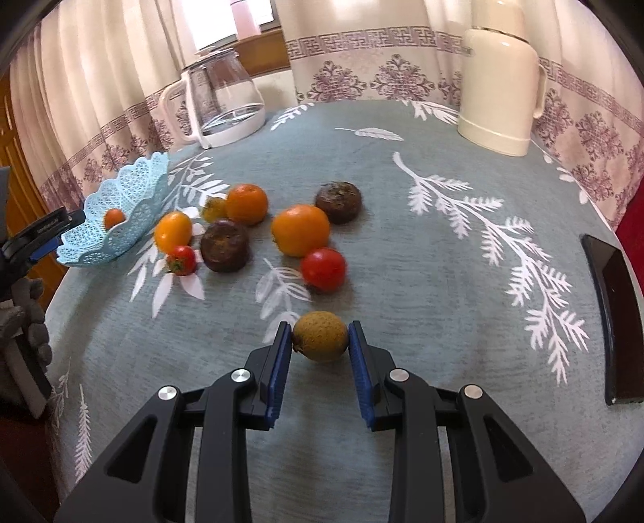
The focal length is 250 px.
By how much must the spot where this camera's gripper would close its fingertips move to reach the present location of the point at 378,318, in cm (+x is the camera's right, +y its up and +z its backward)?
(3.4, 0.5, -1.3)

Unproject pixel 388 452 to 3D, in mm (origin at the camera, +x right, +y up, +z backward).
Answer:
(33, -90, -91)

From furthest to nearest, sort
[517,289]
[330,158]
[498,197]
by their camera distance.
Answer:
1. [330,158]
2. [498,197]
3. [517,289]

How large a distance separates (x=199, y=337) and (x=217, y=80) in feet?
1.482

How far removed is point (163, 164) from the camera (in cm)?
28.2

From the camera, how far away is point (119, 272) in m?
0.218

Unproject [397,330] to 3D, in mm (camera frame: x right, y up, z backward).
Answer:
(45, -37, -135)

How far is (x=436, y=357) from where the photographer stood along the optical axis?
4.69 inches

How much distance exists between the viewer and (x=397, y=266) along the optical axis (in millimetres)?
163

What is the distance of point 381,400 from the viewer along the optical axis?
6.8 cm

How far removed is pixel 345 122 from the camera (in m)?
0.357

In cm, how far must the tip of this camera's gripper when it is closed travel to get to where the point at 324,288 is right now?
3.1

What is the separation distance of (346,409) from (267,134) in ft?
1.359

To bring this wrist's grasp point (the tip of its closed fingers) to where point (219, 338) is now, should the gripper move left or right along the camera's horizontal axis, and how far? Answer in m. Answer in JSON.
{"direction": "left", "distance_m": 0.068}

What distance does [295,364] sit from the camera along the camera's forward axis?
133mm

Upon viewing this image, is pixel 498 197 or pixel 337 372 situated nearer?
pixel 337 372

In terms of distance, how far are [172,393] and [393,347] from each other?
11.1 centimetres

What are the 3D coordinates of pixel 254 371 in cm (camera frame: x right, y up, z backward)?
(-2.4, -3.8, -8.2)

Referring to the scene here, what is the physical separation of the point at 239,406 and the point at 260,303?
102 mm

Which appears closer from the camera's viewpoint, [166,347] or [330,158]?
[166,347]

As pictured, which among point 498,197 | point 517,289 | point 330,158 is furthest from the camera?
point 330,158

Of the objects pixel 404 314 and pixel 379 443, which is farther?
pixel 404 314

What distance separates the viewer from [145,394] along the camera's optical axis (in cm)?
12.3

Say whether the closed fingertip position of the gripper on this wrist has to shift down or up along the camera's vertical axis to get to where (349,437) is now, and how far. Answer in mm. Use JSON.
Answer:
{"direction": "down", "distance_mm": 48}

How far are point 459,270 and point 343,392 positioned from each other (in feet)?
0.358

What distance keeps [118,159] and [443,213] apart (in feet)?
3.189

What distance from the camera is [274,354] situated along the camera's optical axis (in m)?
0.090
